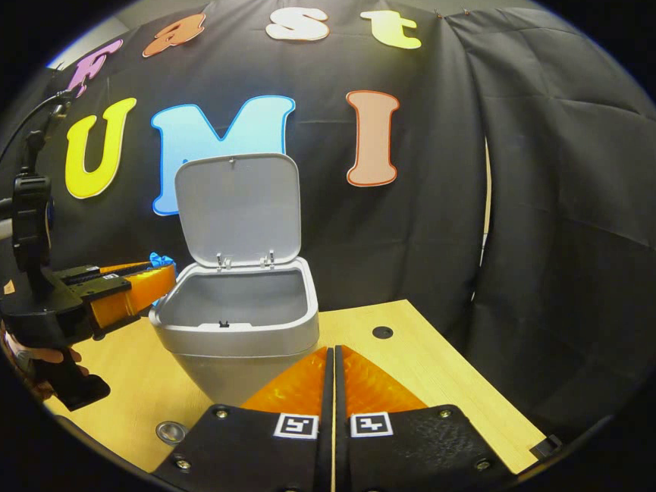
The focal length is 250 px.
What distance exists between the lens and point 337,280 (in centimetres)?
64.8

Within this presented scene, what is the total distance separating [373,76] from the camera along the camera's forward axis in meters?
0.478

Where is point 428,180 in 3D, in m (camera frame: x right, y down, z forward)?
(0.276, -0.204, 0.603)

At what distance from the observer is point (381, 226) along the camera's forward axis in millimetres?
625

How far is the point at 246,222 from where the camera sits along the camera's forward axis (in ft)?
1.130

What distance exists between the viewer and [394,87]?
50.0 centimetres

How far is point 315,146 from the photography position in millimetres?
505

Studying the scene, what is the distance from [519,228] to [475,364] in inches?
19.92

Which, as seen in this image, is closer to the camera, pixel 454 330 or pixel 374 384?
pixel 374 384

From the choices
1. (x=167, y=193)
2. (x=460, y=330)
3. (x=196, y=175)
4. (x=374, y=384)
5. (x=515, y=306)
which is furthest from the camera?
(x=460, y=330)

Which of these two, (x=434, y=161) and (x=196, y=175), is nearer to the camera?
(x=196, y=175)

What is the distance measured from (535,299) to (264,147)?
0.791m

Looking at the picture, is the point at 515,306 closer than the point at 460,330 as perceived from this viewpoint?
Yes

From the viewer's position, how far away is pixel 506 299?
52.4 cm

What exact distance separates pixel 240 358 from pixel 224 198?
24.3 centimetres

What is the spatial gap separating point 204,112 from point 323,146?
0.975ft

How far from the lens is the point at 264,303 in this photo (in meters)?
0.409

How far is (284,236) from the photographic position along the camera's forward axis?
1.186ft

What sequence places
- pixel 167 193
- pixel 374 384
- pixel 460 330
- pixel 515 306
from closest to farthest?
1. pixel 374 384
2. pixel 167 193
3. pixel 515 306
4. pixel 460 330

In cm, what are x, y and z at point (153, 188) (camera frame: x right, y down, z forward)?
(-40.4, -15.0, 43.8)

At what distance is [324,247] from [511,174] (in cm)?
54.4

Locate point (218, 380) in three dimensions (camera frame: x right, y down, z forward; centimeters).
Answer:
(-13.7, 18.9, 23.5)

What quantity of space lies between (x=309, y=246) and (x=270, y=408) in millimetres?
525
